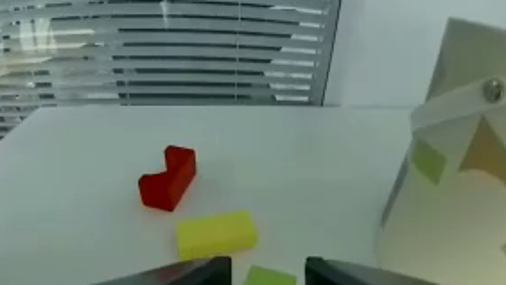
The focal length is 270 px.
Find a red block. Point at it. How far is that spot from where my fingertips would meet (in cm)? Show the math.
Where the fingertips would meet: pixel (251, 249), depth ≈ 10.7 cm
Red block: pixel (162, 190), depth ≈ 22.1 cm
Ahead = object depth − fingertip depth = 22.1 − 10.7 = 11.4 cm
Right of the fingertips ≈ -8.4 cm
Down from the fingertips ≈ 0.7 cm
Straight-line distance = √(ahead² + right² + down²) = √(11.4² + (-8.4)² + 0.7²) = 14.2 cm
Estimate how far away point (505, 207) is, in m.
0.102
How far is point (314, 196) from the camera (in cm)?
26.6
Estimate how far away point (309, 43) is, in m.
0.456
